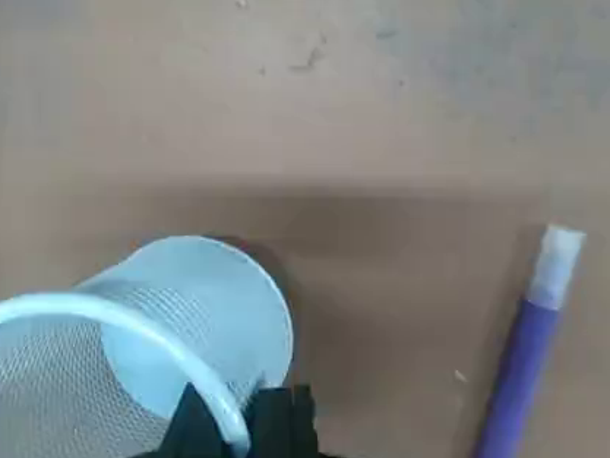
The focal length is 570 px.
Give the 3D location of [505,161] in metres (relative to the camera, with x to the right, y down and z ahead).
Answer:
(0.087, -0.029, 0.247)

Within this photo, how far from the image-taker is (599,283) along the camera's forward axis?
25.8cm

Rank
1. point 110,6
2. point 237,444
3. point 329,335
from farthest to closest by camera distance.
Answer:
point 329,335 > point 110,6 > point 237,444

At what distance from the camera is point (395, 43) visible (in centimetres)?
23.9

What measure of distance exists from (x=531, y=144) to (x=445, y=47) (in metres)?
0.056

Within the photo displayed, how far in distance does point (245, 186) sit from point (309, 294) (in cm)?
5.7

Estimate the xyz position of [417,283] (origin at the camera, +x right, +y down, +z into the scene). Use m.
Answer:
(0.051, 0.024, 0.257)

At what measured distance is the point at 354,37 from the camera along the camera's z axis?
0.238m

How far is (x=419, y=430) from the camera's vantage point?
27.0cm

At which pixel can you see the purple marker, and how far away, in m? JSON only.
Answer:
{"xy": [522, 368], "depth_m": 0.255}

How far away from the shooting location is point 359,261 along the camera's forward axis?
255 millimetres

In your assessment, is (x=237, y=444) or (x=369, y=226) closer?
(x=237, y=444)

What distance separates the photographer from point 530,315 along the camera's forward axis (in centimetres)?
25.3

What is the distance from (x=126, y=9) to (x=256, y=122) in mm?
72

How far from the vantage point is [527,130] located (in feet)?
0.805

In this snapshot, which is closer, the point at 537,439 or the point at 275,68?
the point at 275,68

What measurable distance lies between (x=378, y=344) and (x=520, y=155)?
0.104 m

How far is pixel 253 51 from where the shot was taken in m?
0.239
